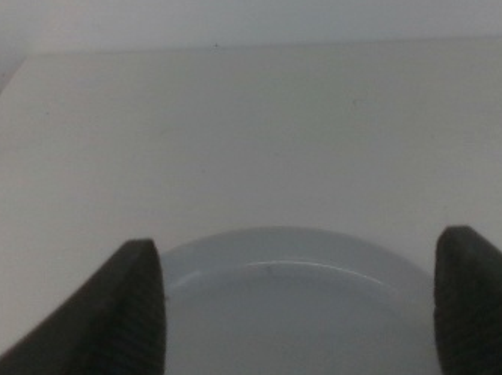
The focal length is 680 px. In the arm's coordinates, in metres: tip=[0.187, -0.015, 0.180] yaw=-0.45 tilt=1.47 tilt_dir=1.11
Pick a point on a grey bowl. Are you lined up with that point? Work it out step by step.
Grey bowl: at (282, 288)
Going straight down, the gripper lands: below the picture
Error right in the picture ≈ 0.002 m
Error up in the picture ≈ 0.184 m
Picture right, in the arm's axes = (cos(yaw), sin(yaw)) = (cos(-0.45), sin(-0.45)) = (0.900, -0.435)
Picture up, in the arm's axes = (-sin(yaw), cos(yaw)) = (0.435, 0.900)
Move = error right × picture right + error up × picture up = 0.002 × (0.900, -0.435) + 0.184 × (0.435, 0.900) = (0.082, 0.165) m
Goal = tip + move = (0.187, -0.015) + (0.082, 0.165) = (0.269, 0.150) m
Length of the move = √(0.082² + 0.165²) = 0.184 m
Lined up (within 0.02 m)? 0.184 ≥ 0.02, so no
